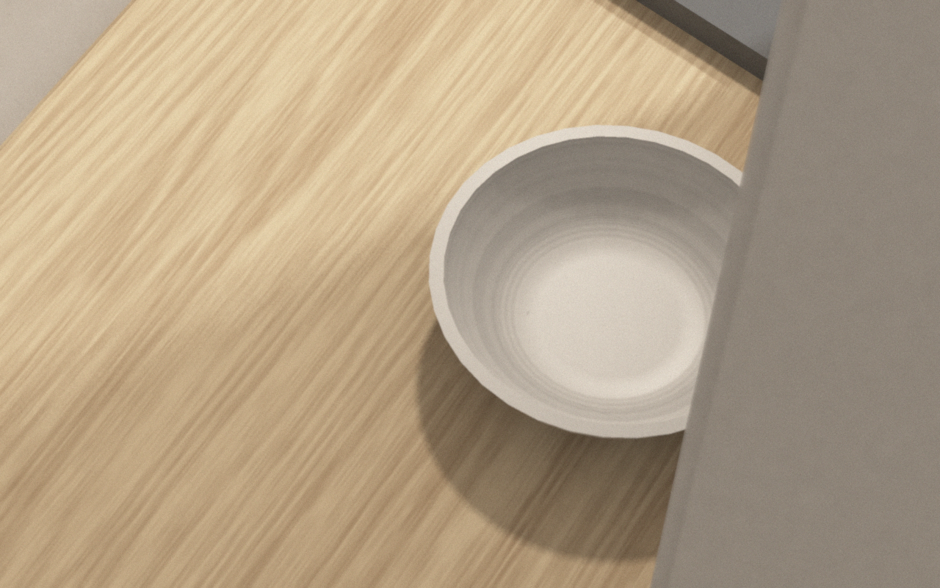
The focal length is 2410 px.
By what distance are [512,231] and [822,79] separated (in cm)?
26.1

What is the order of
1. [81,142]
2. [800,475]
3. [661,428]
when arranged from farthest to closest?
[81,142]
[661,428]
[800,475]

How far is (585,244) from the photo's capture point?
516 millimetres

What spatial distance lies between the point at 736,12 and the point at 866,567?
0.245 metres

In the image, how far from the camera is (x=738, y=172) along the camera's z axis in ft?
1.669

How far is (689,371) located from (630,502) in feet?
0.103

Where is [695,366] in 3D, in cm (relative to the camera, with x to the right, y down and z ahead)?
(4.7, 1.5, 50.0)

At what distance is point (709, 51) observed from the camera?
552mm

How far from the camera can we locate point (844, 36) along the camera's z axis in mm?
246

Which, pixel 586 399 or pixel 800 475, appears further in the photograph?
pixel 586 399

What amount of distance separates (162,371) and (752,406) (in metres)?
0.216

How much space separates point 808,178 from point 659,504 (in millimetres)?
227

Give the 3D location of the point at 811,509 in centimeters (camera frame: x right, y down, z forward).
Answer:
(4.5, 2.9, 32.0)

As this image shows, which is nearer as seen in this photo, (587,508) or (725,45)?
(587,508)

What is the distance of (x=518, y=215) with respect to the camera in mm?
513

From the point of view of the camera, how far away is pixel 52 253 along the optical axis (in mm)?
515

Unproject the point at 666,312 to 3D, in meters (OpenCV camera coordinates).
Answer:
(0.041, 0.004, 0.508)

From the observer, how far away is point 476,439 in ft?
1.620

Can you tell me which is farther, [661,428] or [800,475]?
[661,428]

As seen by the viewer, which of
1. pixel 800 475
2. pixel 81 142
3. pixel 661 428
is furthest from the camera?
pixel 81 142

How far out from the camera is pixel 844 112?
10.04 inches

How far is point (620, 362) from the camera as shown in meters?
0.500

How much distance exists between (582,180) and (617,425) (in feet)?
0.216
